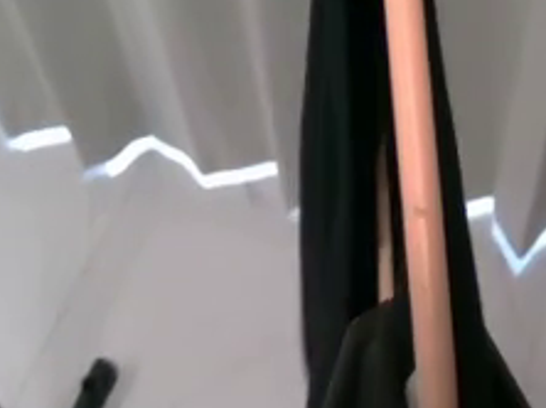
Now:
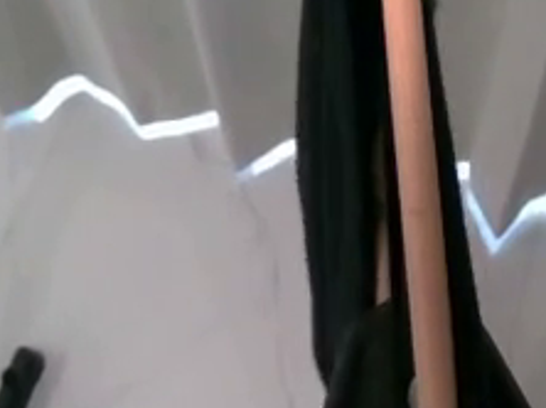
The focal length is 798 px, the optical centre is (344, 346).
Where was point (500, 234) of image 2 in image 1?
[522, 256]
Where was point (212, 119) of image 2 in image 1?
[271, 168]
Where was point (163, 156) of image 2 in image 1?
[222, 203]
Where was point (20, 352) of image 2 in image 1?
[98, 363]
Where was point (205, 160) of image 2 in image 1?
[260, 206]
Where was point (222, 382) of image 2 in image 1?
[276, 388]
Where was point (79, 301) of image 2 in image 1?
[150, 321]
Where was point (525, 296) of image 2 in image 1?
[545, 313]
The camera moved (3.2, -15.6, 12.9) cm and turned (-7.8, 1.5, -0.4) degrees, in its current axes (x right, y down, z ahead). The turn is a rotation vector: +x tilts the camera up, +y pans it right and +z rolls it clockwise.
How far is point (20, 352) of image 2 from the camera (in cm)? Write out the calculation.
Match in image 1: (98, 363)
Lens distortion: small
Without the rotation = (98, 363) rotated by (7.8, -1.5, 0.4) degrees = (73, 252)
Shift in y = 252 − 352 = -100 px
Pixels from centre = 252 − 346 = -94 px
Depth = (focal length × move down − pixels from centre × move ahead) / shift = (798 × (-15.6) − (-94) × 12.9) / (-100) = (-12448.8 − (-1212.6)) / (-100) = -11236.2 / (-100) = 112.4 cm
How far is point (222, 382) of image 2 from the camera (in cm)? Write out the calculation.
Match in image 1: (276, 388)
Lens distortion: small
Without the rotation = (276, 388) rotated by (7.8, -1.5, 0.4) degrees = (255, 279)
Shift in y = 279 − 382 = -103 px
Pixels from centre = 279 − 346 = -67 px
Depth = (focal length × move down − pixels from centre × move ahead) / shift = (798 × (-15.6) − (-67) × 12.9) / (-103) = (-12448.8 − (-864.3)) / (-103) = -11584.5 / (-103) = 112.5 cm
